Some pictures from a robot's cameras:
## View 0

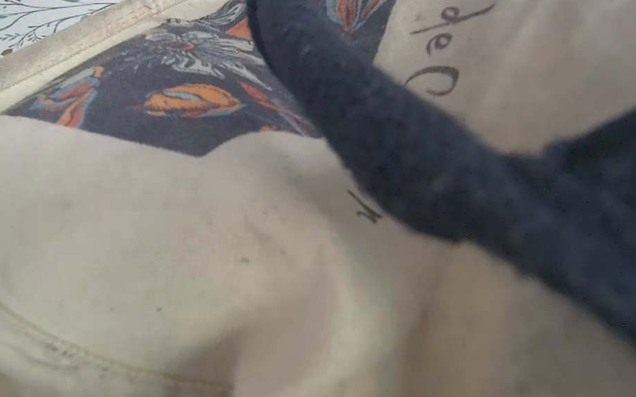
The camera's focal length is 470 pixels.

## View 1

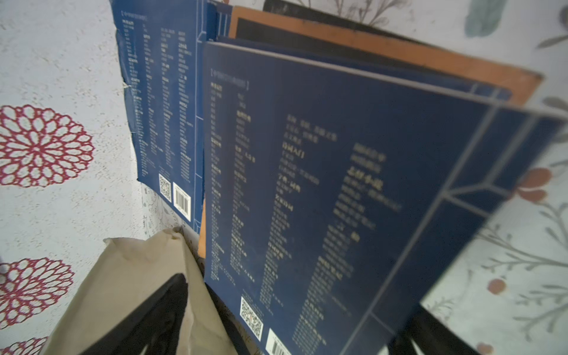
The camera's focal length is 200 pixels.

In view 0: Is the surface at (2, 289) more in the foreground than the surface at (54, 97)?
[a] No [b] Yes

b

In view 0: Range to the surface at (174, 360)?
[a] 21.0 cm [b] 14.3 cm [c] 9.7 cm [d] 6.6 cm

c

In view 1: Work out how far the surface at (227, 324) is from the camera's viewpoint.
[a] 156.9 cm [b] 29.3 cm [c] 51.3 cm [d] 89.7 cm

b

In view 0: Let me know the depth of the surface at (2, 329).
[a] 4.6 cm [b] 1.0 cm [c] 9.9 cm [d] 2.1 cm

c

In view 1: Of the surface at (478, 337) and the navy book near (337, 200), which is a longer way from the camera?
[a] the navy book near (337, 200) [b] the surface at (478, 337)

b

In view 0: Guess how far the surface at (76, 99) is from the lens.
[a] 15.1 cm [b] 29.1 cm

a

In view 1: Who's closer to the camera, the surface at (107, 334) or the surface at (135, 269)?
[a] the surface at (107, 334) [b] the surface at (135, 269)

a

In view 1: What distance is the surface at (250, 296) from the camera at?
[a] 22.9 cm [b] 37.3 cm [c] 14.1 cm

c

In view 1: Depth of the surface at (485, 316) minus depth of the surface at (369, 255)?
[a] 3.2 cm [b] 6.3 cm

a

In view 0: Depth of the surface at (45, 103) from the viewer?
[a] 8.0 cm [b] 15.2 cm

b

